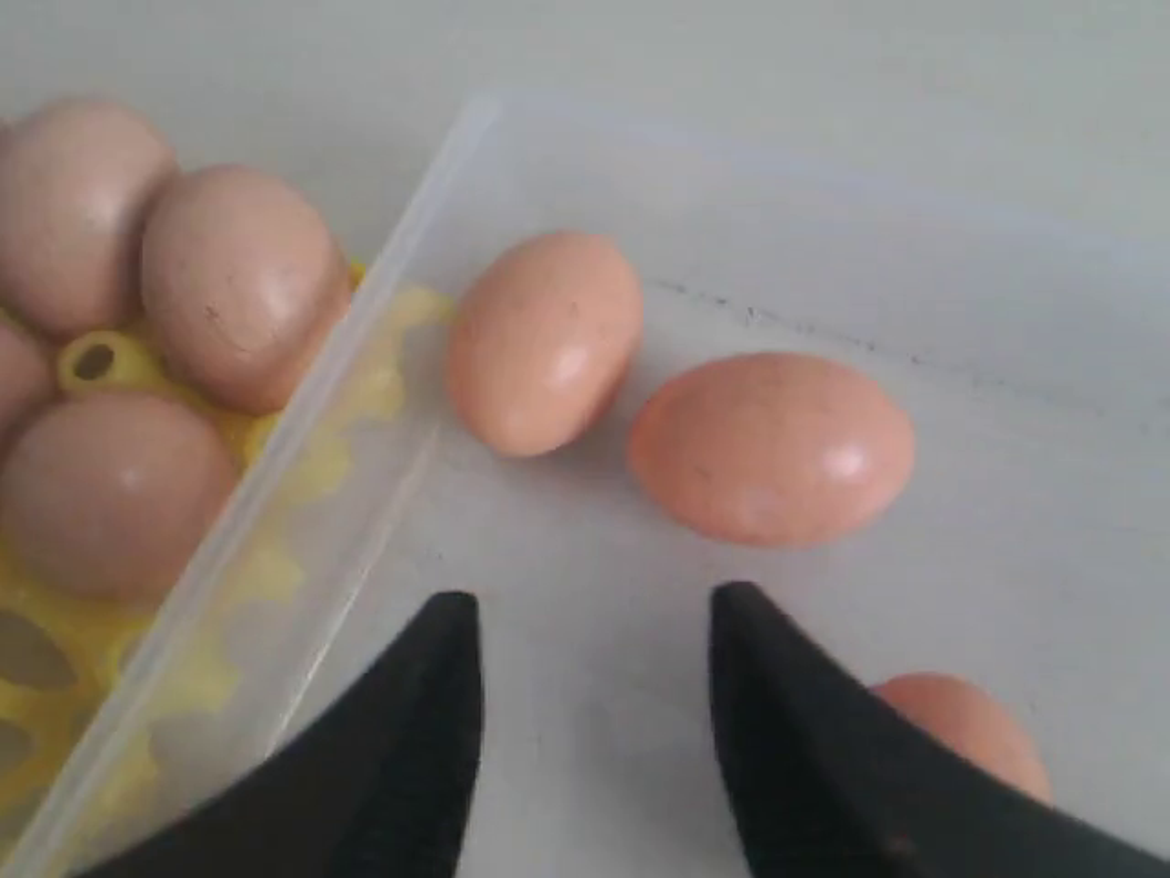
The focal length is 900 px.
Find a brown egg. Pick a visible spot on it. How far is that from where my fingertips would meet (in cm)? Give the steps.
Where the fingertips would meet: pixel (593, 655), depth: about 12.0 cm
Brown egg: pixel (86, 165), depth: about 18.8 cm
Forward = object depth - fingertip depth = 18.8 - 12.0 = 6.8 cm
Right of the fingertips: about -10.4 cm
Down from the fingertips: about -8.3 cm
Total distance = sqrt(forward^2 + right^2 + down^2) = sqrt(6.8^2 + (-10.4)^2 + (-8.3)^2) = 14.9 cm
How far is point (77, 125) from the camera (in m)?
0.193
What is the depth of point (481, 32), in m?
0.286
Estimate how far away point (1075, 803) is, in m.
0.187
